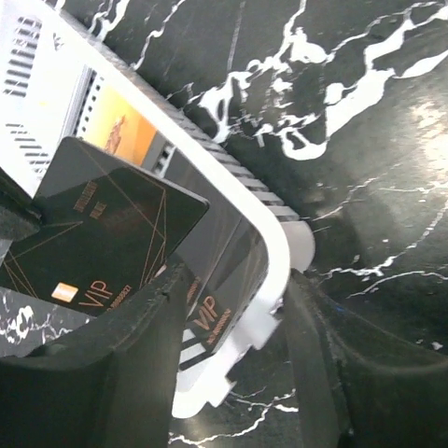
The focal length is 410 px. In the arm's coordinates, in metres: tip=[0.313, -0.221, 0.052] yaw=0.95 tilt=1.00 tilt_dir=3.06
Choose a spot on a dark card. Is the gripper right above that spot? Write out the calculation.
Dark card: pixel (121, 215)
Spot straight below the gripper: (286, 263)
Gap right in the picture ≈ -0.034 m
Gap up in the picture ≈ 0.022 m
Picture right, in the arm's axes = (cos(yaw), sin(yaw)) = (cos(0.95), sin(0.95)) = (0.582, 0.813)
Picture up, in the arm's axes = (-sin(yaw), cos(yaw)) = (-0.813, 0.582)
Move = gap right × picture right + gap up × picture up = -0.034 × (0.582, 0.813) + 0.022 × (-0.813, 0.582) = (-0.038, -0.015) m
New position = tip + move = (0.313, -0.221) + (-0.038, -0.015) = (0.275, -0.236) m
Length of the move = √((-0.038)² + (-0.015)²) = 0.041 m
Lined up (within 0.02 m)? 0.041 ≥ 0.02, so no
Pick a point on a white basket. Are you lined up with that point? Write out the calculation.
White basket: pixel (24, 25)
Spot straight below the gripper: (286, 263)
Gap right in the picture ≈ -0.190 m
Gap up in the picture ≈ 0.144 m
Picture right, in the arm's axes = (cos(yaw), sin(yaw)) = (cos(0.95), sin(0.95)) = (0.582, 0.813)
Picture up, in the arm's axes = (-sin(yaw), cos(yaw)) = (-0.813, 0.582)
Move = gap right × picture right + gap up × picture up = -0.190 × (0.582, 0.813) + 0.144 × (-0.813, 0.582) = (-0.228, -0.071) m
New position = tip + move = (0.313, -0.221) + (-0.228, -0.071) = (0.085, -0.292) m
Length of the move = √((-0.228)² + (-0.071)²) = 0.239 m
Lined up (within 0.02 m)? 0.239 ≥ 0.02, so no
